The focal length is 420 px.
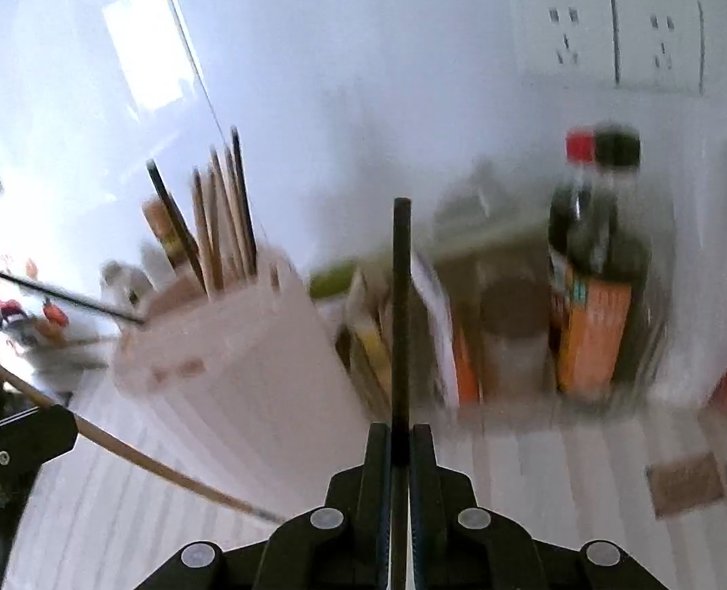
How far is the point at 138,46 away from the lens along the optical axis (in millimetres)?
273

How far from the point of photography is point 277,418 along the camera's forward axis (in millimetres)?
230

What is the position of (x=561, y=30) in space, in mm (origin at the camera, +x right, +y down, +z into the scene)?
(136, -197, 233)

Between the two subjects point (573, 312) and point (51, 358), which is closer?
point (573, 312)

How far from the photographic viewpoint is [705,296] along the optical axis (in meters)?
0.203

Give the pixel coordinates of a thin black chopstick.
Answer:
[398, 344]

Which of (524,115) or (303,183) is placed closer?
(524,115)

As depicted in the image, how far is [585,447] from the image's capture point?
291 mm

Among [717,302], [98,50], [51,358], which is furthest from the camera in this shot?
[51,358]

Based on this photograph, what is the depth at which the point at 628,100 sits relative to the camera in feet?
0.836

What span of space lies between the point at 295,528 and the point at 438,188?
0.308 meters

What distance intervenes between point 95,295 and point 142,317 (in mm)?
302

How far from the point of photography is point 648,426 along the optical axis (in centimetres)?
28.2

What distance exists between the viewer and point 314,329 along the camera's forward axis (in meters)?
0.262

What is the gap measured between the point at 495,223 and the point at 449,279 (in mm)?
61

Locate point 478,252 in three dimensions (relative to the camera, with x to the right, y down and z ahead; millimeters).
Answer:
(93, -35, 334)

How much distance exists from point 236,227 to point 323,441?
0.493 ft

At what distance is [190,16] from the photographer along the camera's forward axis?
0.258 metres
